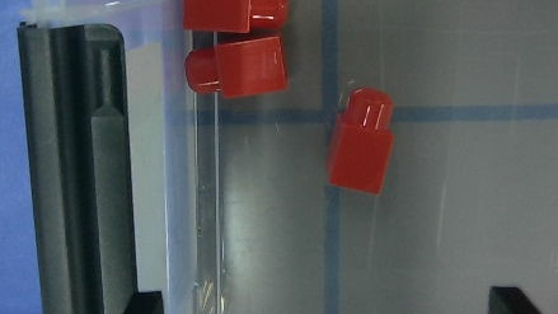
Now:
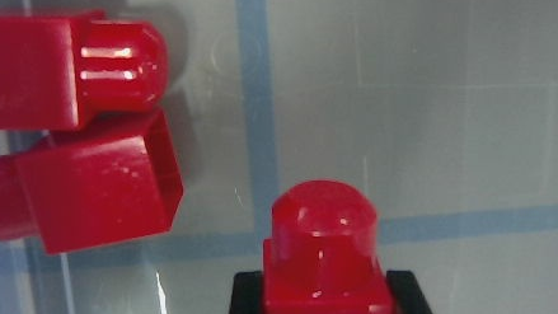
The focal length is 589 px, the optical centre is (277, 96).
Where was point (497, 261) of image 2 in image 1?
[459, 136]
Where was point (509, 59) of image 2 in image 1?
[469, 18]
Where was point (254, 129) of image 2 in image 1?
[326, 49]
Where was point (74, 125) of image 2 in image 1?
[246, 30]
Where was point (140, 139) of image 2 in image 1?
[276, 39]
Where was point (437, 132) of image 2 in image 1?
[427, 58]
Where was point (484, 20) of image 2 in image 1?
out of view
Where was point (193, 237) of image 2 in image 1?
[288, 109]
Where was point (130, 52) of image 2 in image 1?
out of view
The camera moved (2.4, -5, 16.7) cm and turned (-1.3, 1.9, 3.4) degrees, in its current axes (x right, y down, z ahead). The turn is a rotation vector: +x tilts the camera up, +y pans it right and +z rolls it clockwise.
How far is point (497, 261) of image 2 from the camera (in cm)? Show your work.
Match in image 1: (459, 136)
Lens distortion: small
Without the rotation = (459, 136) rotated by (1.3, -1.9, -3.4) degrees = (439, 112)
Disparity in y = 112 − 261 = -149 px
Pixels from centre = 112 − 96 = 16 px
Depth = (focal length × move down − pixels from centre × move ahead) ÷ disparity = (589 × (-5) − 16 × 16.7) ÷ (-149) = (-2945 − 267.2) ÷ (-149) = -3212.2 ÷ (-149) = 21.6 cm
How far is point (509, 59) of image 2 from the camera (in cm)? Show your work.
Match in image 1: (469, 18)
Lens distortion: small
Without the rotation = (469, 18) rotated by (1.3, -1.9, -3.4) degrees = (443, -5)
Disparity in x = 443 − 509 = -66 px
Pixels from centre = 443 − 277 = 166 px
Depth = (focal length × move right − pixels from centre × move ahead) ÷ disparity = (589 × 2.4 − 166 × 16.7) ÷ (-66) = (1413.6 − 2772.2) ÷ (-66) = -1358.6 ÷ (-66) = 20.6 cm
